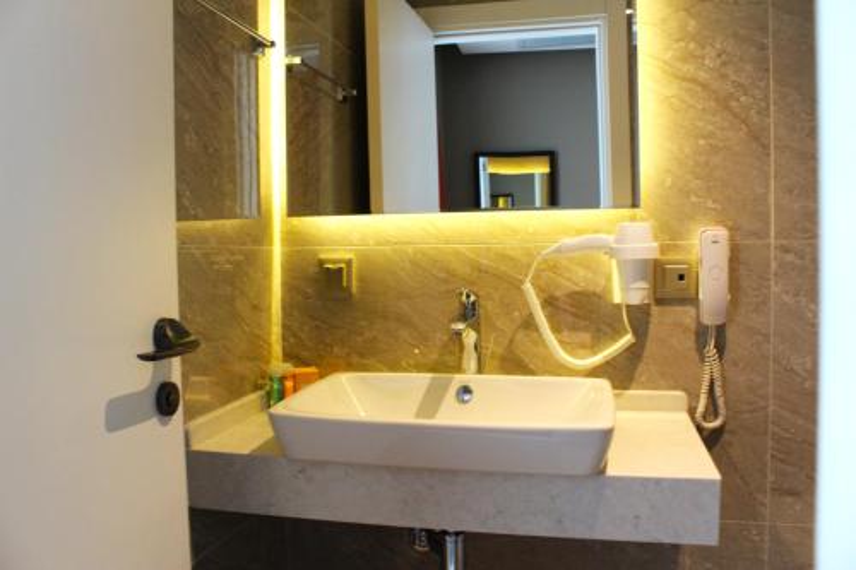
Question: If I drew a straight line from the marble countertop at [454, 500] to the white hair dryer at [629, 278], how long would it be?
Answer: 0.6m.

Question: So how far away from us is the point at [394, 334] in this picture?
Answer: 1.9m.

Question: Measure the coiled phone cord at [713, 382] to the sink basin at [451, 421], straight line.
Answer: 0.6m.

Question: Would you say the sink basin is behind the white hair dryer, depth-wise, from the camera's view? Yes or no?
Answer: No.

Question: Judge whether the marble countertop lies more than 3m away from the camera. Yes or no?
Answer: No.

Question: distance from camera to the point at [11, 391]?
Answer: 1.1m.

